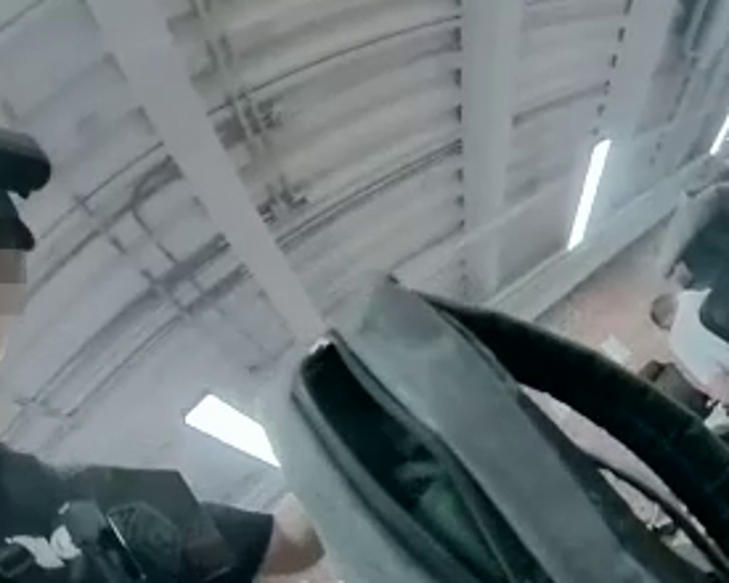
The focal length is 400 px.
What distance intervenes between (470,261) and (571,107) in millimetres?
1612

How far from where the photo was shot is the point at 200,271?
7.633 ft

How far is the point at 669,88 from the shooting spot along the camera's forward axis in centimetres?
331.0

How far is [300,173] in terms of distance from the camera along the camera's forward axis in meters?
2.327

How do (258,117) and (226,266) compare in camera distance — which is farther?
(226,266)

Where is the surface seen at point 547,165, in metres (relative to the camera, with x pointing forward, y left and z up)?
(3.461, -1.574, 1.227)

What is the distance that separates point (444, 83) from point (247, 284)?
1.663 m

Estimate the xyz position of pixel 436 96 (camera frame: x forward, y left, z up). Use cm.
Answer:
(245.5, -37.1, 120.2)

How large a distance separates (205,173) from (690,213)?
1.838 m

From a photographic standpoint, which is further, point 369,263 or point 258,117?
point 369,263

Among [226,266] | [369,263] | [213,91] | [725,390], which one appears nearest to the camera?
[725,390]

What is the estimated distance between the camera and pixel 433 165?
281.9cm

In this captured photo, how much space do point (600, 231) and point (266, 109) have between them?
3.686 m

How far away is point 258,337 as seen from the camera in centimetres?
287.3

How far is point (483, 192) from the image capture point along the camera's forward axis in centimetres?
291.1

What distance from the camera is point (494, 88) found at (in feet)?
7.386

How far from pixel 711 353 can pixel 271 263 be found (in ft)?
6.830

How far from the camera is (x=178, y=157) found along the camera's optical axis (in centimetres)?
177.2

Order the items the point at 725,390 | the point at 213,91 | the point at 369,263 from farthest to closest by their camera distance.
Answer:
1. the point at 369,263
2. the point at 213,91
3. the point at 725,390

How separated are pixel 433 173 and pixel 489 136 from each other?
486mm

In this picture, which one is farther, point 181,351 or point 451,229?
point 451,229

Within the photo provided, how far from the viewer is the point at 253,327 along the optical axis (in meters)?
2.791

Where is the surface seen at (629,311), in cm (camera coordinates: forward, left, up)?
(374.8, -283.2, -9.0)
